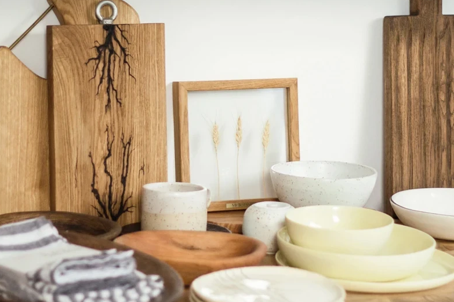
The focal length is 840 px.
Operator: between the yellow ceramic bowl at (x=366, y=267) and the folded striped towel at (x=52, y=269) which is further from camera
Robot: yellow ceramic bowl
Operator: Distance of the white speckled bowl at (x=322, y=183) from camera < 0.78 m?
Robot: no
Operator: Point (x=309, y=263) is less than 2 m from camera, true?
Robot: yes
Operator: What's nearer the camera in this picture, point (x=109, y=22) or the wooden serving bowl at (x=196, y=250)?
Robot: wooden serving bowl at (x=196, y=250)
